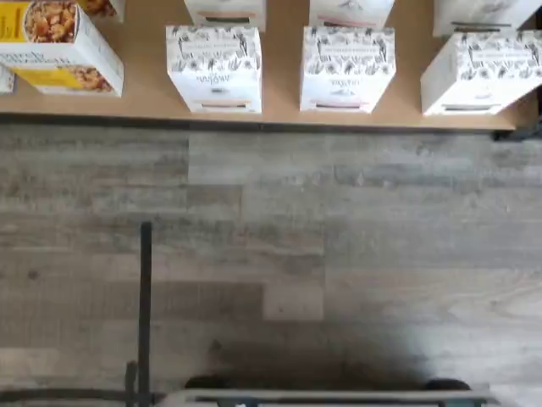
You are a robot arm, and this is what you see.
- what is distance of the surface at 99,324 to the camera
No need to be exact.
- 35 inches.
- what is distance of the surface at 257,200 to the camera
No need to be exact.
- 36 inches.
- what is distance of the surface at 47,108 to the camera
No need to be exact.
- 34 inches.
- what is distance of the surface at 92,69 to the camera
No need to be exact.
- 29 inches.
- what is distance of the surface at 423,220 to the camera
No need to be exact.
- 36 inches.
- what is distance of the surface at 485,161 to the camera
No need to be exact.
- 36 inches.
